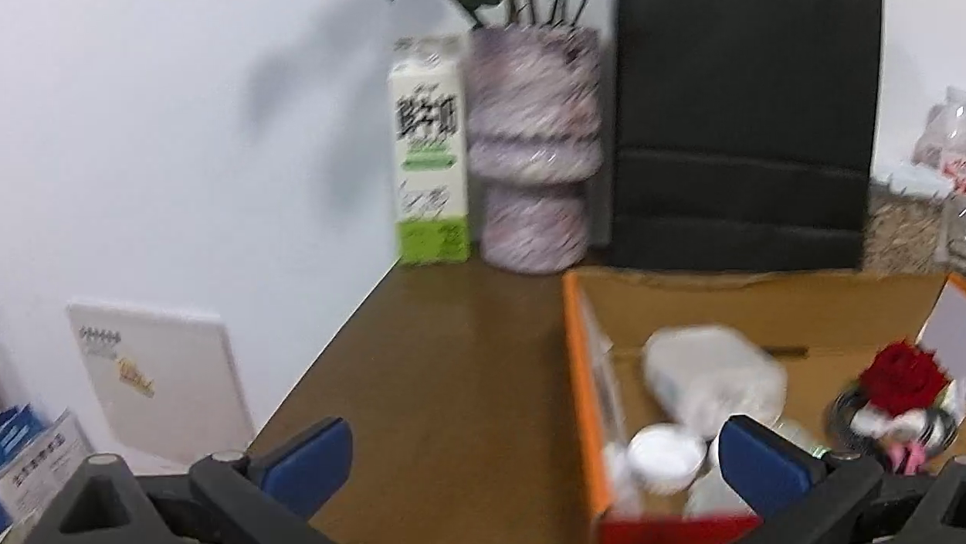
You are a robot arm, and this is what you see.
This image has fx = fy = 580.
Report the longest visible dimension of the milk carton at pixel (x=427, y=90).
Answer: About 0.235 meters.
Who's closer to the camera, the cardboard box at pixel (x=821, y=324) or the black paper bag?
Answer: The cardboard box.
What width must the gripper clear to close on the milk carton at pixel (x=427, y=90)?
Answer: About 0.071 meters.
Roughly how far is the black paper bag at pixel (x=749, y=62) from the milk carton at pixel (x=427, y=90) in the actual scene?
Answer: About 0.311 meters.
